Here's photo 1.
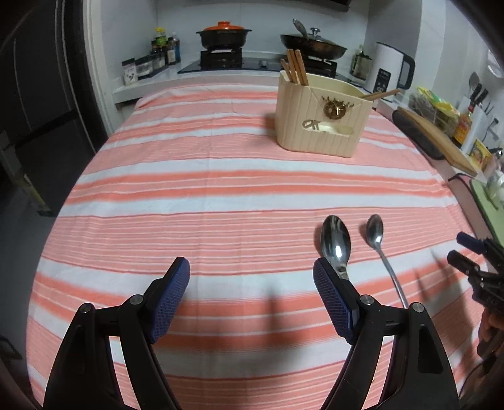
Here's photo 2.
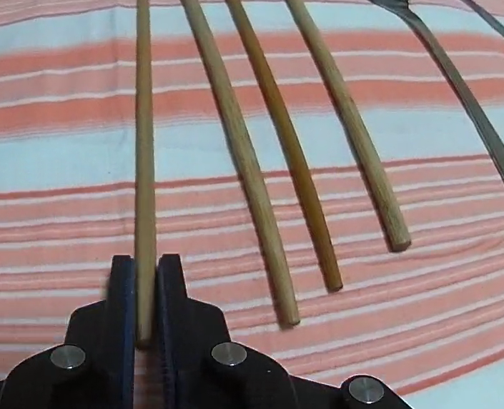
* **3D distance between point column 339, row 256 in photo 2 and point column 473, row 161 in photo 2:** 80 millimeters
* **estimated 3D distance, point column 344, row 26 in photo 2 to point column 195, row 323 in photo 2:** 171 millimeters
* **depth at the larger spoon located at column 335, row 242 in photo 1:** 200 millimeters
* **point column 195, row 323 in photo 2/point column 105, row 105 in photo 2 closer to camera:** Point column 195, row 323 in photo 2
